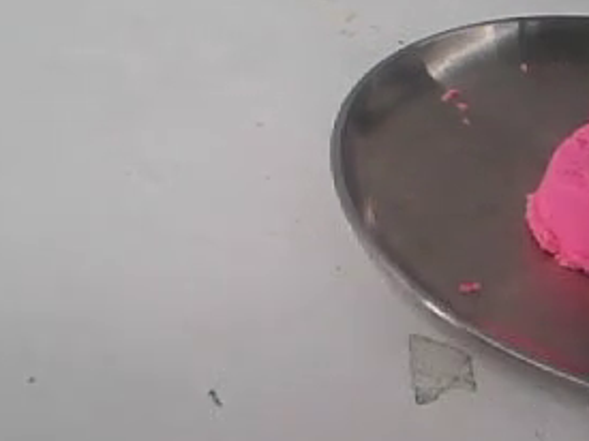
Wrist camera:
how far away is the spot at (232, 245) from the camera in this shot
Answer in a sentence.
Relative to the camera, the spot at (232, 245) sits at a depth of 0.370 metres.
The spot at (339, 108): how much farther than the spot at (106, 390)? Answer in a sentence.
The spot at (339, 108) is more remote from the camera than the spot at (106, 390) by 0.145 metres.
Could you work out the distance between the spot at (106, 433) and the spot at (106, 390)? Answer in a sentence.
Measured in 3D, the distance from the spot at (106, 433) to the spot at (106, 390) is 0.017 metres.
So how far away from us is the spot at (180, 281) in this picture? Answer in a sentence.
The spot at (180, 281) is at a depth of 0.352 metres.
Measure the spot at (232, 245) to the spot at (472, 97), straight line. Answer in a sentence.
The spot at (232, 245) and the spot at (472, 97) are 0.149 metres apart.
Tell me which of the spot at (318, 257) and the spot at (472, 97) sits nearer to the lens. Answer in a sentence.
Of the spot at (318, 257) and the spot at (472, 97), the shallower in depth is the spot at (318, 257).
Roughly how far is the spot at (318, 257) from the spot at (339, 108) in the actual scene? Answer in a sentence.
The spot at (318, 257) and the spot at (339, 108) are 0.108 metres apart.
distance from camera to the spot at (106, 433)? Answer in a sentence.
The spot at (106, 433) is at a depth of 0.296 metres.
